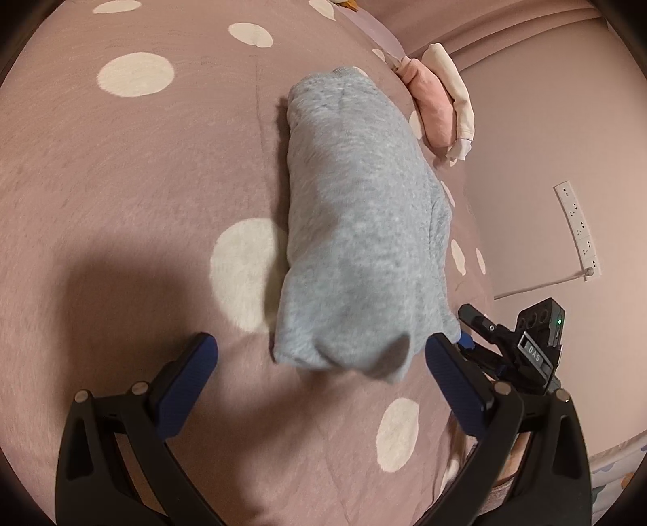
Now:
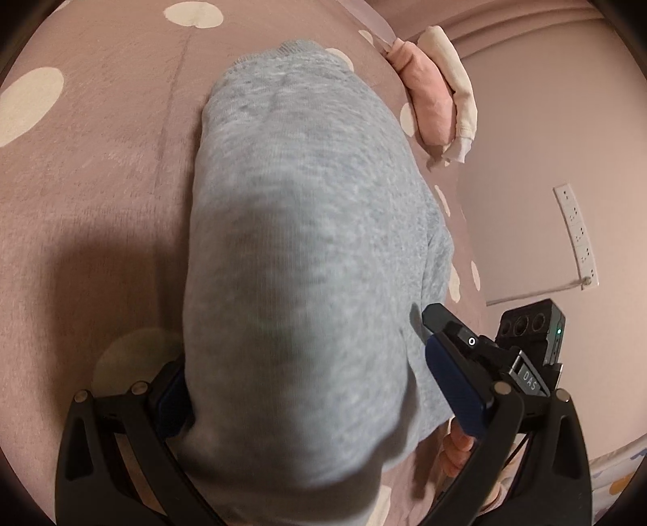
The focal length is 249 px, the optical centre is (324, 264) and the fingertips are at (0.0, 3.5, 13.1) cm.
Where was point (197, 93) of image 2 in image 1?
[274, 96]
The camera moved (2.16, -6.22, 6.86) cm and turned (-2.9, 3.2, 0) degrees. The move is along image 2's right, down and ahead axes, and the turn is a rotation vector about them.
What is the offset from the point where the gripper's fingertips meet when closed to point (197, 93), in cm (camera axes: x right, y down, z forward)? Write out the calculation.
Same point in image 1: (274, 96)
Lens distortion: too large to triangulate
Depth ~ 11.9 cm
Right of the camera ~ -8.3 cm
Down from the camera ~ -11.3 cm
From the fingertips = (right, down, depth) - fingertips = (-8.3, -11.3, 11.9) - (0.0, 3.5, 13.1) = (-8.3, -14.8, -1.2) cm
Between the fingers? no
